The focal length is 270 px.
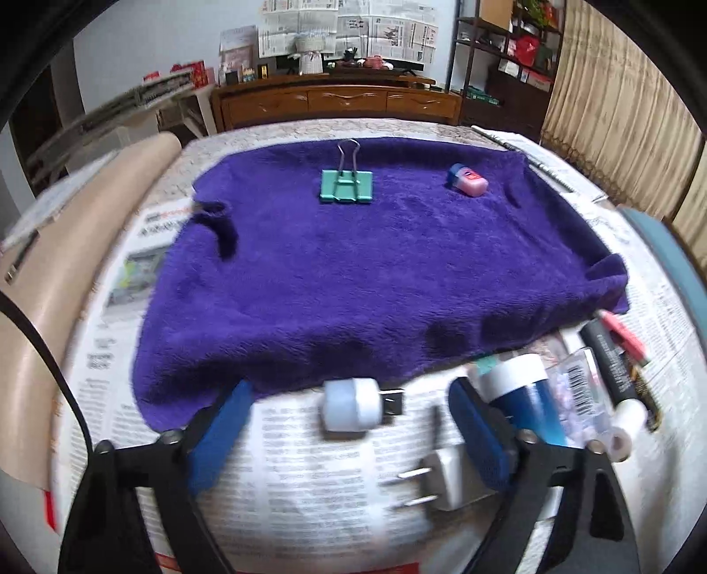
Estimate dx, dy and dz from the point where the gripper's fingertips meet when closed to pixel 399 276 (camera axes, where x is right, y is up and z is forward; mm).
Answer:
(31, 54, 35)

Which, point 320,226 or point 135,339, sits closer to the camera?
point 135,339

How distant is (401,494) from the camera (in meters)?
0.097

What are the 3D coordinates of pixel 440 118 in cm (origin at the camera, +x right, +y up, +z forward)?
(72.0, 147.9, 166.9)

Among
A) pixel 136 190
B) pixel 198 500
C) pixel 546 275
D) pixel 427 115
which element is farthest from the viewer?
pixel 427 115

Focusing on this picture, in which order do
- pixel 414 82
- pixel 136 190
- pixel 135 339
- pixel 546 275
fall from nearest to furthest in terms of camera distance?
pixel 135 339, pixel 546 275, pixel 136 190, pixel 414 82

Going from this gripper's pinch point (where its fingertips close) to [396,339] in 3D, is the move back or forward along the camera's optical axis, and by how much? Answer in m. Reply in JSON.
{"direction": "back", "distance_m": 0.023}

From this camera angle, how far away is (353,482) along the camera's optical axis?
0.101m

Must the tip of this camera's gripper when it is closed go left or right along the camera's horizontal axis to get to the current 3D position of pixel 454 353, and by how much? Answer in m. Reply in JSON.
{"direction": "right", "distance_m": 0.052}

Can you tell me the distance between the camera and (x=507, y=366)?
101mm

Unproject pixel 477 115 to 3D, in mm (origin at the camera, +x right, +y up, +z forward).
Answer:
(1094, 1634, 1685)

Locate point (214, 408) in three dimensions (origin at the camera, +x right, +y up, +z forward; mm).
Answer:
(-48, -36, 83)

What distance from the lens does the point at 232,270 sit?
0.164 m

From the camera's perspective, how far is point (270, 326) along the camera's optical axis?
0.104m

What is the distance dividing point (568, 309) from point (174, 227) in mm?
313

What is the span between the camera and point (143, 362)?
10.0 cm

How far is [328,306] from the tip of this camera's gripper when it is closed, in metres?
0.042

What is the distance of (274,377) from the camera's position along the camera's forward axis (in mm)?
113

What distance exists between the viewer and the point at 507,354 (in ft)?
0.452

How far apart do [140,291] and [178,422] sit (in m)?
0.113

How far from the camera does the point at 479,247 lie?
0.607 feet

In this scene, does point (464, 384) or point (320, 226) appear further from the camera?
point (320, 226)

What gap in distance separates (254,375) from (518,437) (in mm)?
104

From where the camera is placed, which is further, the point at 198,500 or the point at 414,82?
the point at 414,82

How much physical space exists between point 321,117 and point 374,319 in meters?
2.018

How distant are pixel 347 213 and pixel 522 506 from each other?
20.5cm

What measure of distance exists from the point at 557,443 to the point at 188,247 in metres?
0.207
